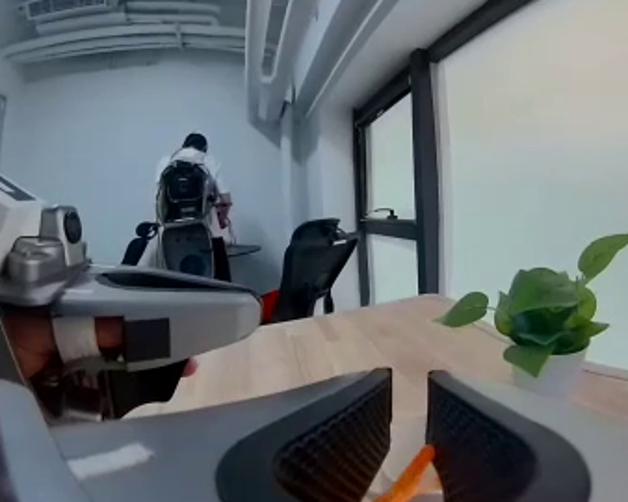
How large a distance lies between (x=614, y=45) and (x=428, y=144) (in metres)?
0.833

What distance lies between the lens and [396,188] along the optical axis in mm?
1533

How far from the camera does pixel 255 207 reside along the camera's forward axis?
2830 millimetres

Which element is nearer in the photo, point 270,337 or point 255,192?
point 270,337

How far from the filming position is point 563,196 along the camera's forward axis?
555 millimetres

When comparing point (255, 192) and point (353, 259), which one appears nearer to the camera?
point (353, 259)

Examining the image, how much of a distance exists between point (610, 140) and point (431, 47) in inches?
36.13

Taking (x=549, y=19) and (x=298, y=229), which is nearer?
(x=549, y=19)

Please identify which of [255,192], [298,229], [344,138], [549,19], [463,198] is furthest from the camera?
[255,192]

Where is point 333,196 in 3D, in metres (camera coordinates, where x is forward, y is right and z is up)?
(1.976, 0.126, 0.382)

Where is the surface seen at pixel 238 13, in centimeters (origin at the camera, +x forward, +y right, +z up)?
(229.4, -87.8, 216.3)

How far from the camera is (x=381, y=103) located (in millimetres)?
1512

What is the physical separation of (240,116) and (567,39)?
109.03 inches

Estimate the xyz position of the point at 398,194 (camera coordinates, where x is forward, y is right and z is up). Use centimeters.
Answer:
(151.3, 46.1, 32.3)

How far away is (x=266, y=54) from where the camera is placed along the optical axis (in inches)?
96.29

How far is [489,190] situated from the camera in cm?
85.8

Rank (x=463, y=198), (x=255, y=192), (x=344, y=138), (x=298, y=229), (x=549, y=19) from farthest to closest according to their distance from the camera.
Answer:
(x=255, y=192), (x=344, y=138), (x=298, y=229), (x=463, y=198), (x=549, y=19)

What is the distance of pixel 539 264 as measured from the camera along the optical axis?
673 mm

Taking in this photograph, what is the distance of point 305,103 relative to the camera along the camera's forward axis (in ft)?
7.521

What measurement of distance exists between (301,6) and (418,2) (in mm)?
581

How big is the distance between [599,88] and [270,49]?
2785mm

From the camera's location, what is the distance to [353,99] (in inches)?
68.78

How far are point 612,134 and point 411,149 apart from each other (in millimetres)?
978
